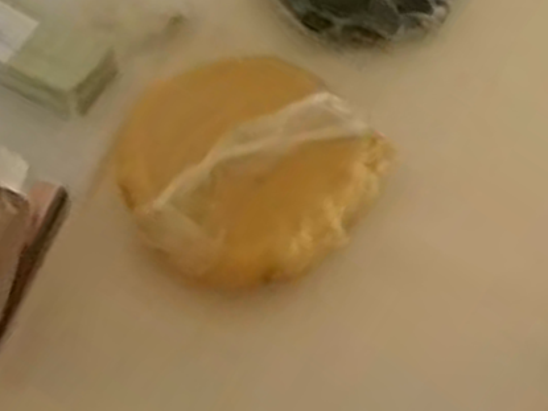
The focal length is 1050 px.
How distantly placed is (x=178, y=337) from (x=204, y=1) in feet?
0.800

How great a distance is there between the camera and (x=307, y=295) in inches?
25.14

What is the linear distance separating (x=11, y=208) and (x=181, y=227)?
0.105m

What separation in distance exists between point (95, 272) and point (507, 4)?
35.0cm

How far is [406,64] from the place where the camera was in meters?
0.726

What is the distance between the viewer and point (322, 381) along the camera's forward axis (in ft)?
2.013

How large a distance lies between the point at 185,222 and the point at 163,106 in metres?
0.082

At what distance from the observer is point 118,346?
620 mm

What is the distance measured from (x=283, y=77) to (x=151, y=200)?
12.1cm

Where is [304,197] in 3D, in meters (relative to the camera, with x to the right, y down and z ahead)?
(0.018, -0.005, 0.633)

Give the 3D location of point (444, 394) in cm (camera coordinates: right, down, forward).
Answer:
(9.9, 10.9, 62.3)

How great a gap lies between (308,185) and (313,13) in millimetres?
145

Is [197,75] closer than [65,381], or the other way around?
[65,381]

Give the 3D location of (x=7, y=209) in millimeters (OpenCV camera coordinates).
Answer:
(-146, 2, 576)

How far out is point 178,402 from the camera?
61.0 cm

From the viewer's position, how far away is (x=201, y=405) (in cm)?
60.9

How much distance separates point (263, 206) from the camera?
0.630 metres

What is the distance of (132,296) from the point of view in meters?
0.628

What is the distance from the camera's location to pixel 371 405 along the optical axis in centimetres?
61.1
